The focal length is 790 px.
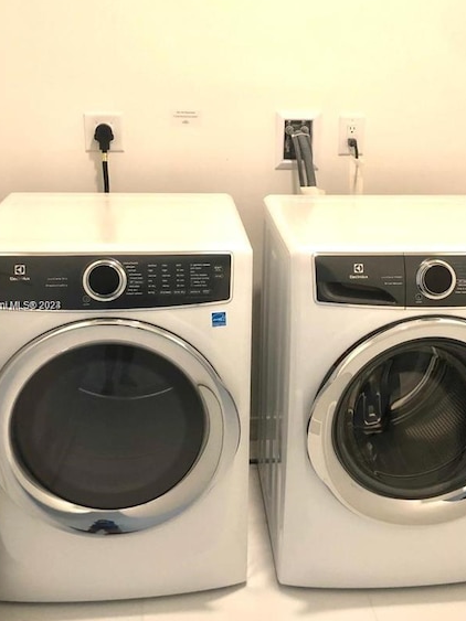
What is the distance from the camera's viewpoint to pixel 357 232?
5.36 feet

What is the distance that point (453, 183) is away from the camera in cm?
210

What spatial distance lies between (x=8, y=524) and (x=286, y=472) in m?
0.58

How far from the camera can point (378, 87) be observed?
200 cm

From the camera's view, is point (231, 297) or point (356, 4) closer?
point (231, 297)

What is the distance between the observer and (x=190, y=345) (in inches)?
60.0

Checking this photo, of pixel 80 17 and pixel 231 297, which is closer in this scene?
pixel 231 297

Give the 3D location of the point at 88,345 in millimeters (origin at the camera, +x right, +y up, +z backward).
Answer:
(-273, -67, -1511)

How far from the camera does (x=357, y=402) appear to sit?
1648 mm

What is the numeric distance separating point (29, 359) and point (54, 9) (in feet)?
2.93

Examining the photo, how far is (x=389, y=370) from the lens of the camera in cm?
163

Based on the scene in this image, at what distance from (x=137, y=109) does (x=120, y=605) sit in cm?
117

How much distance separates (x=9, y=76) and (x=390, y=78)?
3.10ft

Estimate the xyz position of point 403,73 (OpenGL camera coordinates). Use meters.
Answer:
(0.44, 0.61, -2.00)

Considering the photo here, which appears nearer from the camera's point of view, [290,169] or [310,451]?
[310,451]

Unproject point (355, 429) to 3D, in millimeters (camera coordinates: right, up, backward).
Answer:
(259, -253, -1660)

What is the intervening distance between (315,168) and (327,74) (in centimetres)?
24

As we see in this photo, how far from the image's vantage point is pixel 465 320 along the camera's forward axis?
1.54 metres

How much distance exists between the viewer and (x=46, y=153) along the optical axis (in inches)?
78.2

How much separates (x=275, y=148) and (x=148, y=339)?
0.77m

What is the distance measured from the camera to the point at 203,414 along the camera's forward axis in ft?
5.16
